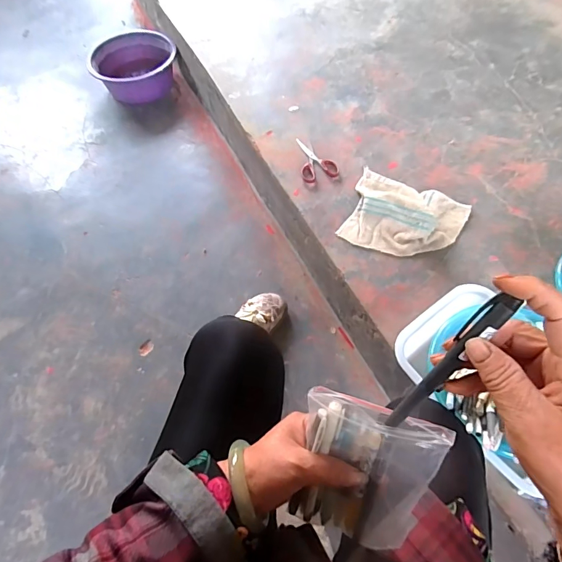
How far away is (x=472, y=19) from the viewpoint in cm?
123.1

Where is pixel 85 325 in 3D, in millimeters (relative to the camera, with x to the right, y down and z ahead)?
(-455, 104, 932)

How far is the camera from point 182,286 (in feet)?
3.234

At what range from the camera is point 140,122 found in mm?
1303

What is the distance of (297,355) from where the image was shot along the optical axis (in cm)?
90.3

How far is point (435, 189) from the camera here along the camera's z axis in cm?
88.9

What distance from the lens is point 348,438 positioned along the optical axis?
1.109ft

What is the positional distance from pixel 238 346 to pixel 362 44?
3.630ft

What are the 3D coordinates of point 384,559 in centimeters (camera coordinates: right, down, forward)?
(9.4, 25.3, 36.3)

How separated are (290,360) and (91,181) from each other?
792 mm

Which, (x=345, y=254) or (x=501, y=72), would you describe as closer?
(x=345, y=254)

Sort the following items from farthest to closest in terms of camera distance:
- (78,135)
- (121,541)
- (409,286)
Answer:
(78,135) > (409,286) > (121,541)

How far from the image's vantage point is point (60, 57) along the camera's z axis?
1.490 meters

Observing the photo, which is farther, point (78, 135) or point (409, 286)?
point (78, 135)

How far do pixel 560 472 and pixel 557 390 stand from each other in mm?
42

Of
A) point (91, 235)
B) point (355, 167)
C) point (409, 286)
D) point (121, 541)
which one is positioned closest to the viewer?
point (121, 541)

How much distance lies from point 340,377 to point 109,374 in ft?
1.651

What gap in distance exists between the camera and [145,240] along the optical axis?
1.054 metres

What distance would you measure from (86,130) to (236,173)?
1.716 ft

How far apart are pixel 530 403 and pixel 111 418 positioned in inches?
32.12

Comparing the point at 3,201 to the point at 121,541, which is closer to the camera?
the point at 121,541

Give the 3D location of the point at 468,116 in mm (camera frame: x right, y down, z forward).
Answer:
(472, -414, 1008)

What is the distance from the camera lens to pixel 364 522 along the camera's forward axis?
36.9cm
